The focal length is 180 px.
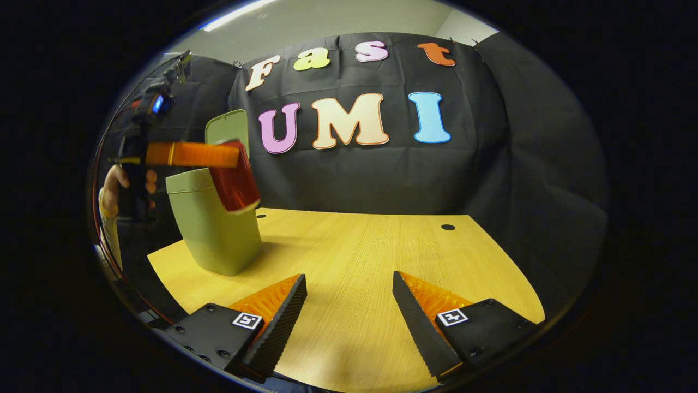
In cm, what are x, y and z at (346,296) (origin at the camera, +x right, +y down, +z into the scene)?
(-0.1, 17.3, 30.2)

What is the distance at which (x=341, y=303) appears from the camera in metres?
0.281

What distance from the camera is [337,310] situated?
0.864ft

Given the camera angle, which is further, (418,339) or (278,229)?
(278,229)

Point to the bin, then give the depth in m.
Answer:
(215, 224), 0.294 m

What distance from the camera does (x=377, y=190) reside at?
77.8 cm

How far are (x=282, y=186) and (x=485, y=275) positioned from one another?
3.127ft

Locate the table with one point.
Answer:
(360,251)

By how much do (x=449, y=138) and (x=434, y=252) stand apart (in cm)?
55.3

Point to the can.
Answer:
[234, 177]

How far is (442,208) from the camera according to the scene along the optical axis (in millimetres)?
722

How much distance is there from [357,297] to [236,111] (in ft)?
1.901

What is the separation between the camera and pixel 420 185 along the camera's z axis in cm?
72.0

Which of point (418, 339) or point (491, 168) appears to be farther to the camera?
point (491, 168)

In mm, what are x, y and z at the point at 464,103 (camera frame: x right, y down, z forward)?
(536, -566, 534)

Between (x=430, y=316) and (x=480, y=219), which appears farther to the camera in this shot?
(x=480, y=219)

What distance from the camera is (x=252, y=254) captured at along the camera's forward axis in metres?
0.417

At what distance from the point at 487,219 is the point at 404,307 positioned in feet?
2.752

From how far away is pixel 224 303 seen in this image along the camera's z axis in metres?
0.244

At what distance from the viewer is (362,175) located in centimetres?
77.5
